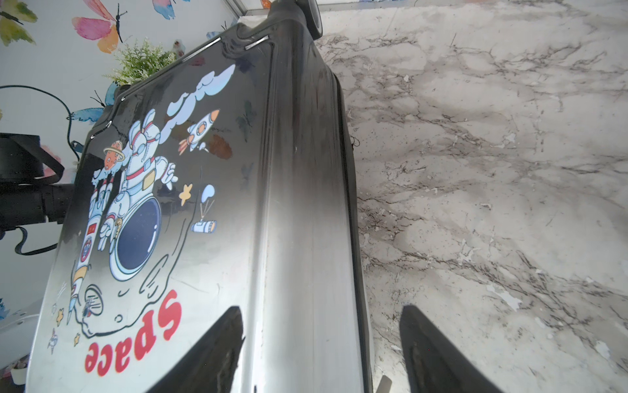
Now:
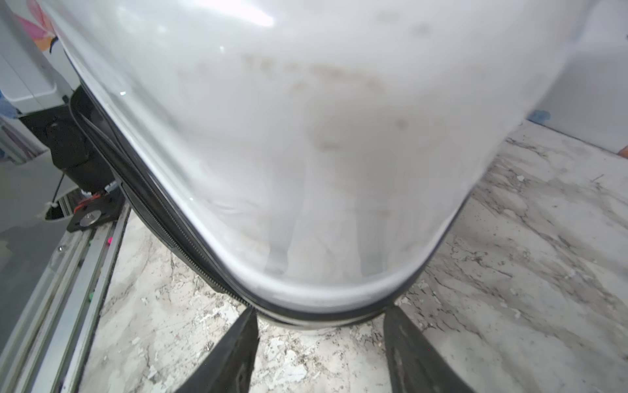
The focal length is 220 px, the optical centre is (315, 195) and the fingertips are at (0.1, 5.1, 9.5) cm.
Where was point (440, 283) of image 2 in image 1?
[390, 203]
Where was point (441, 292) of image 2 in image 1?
[393, 208]
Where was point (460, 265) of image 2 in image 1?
[395, 182]
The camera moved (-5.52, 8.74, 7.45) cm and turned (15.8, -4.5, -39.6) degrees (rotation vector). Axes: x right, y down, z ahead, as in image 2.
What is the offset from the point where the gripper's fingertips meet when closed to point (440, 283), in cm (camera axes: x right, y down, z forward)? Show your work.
Same point in image 1: (390, 203)
Lens distortion: small
With the camera's turn undone = (390, 203) rotated by (-15.8, 4.5, 39.6) degrees = (369, 321)
Shift in x = 369 - 440 = -71 px
Pixels from centre = 369 - 315 = 54 px
Depth = (focal length · move right - pixels from centre · move ahead) / shift = (220 · (-5.52) - 54 · 7.45) / (-71) = (-1214.4 - 402.3) / (-71) = -1616.7 / (-71) = 22.8 cm
Right of the camera ≈ 13.0 cm
Down from the camera ≈ 8.5 cm
From the fingertips = (right, down, depth) - fingertips = (13.0, 8.5, 22.8) - (0.1, 5.1, 9.5) = (12.9, 3.4, 13.3) cm
If I closed now, would that point be between the fingertips? no
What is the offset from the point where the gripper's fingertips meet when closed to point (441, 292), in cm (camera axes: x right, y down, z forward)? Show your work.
Same point in image 1: (393, 208)
Lens distortion: small
With the camera's turn undone = (393, 208) rotated by (-15.8, 4.5, 39.6) degrees = (368, 328)
Shift in x = 368 - 441 = -73 px
Pixels from centre = 368 - 315 = 53 px
Depth = (focal length · move right - pixels from centre · move ahead) / shift = (220 · (-5.52) - 53 · 7.45) / (-73) = (-1214.4 - 394.85) / (-73) = -1609.25 / (-73) = 22.0 cm
Right of the camera ≈ 12.6 cm
Down from the camera ≈ 9.1 cm
From the fingertips = (right, down, depth) - fingertips = (12.6, 9.1, 22.0) - (0.1, 5.1, 9.5) = (12.5, 4.0, 12.5) cm
If I closed now, would that point be between the fingertips? no
